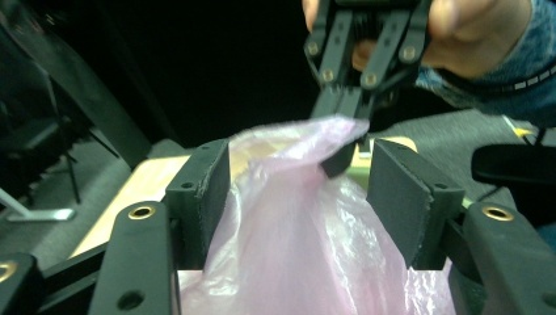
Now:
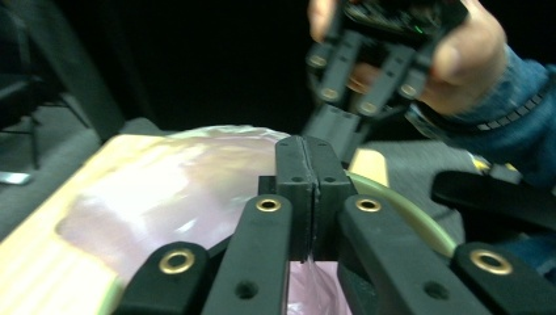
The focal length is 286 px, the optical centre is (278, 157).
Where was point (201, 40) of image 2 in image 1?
[209, 54]
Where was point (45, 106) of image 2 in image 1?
[78, 143]
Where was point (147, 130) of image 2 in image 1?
[172, 151]
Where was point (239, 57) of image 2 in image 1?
[248, 64]
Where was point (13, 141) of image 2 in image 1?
[55, 180]
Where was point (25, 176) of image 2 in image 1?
[70, 212]
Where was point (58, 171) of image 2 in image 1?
[97, 202]
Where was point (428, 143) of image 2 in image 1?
[458, 118]
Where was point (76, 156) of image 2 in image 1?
[111, 186]
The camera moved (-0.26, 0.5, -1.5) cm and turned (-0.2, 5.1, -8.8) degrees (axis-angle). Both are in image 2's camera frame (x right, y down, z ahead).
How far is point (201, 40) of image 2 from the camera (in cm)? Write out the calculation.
Match in image 1: (209, 54)
Lens distortion: small
Corrected for the turn = (209, 54) rotated by (0.2, -5.1, 8.8) degrees = (199, 39)
Parallax in x = 199 - 201 = -2 px, too small to triangulate
Depth ≈ 118.9 cm
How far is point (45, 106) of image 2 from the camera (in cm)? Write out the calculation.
Match in image 1: (78, 143)
Lens distortion: small
Corrected for the turn = (78, 143) rotated by (0.2, -5.1, 8.8) degrees = (43, 106)
Parallax in x = 43 - 45 = -2 px, too small to triangulate
Depth ≈ 226.6 cm
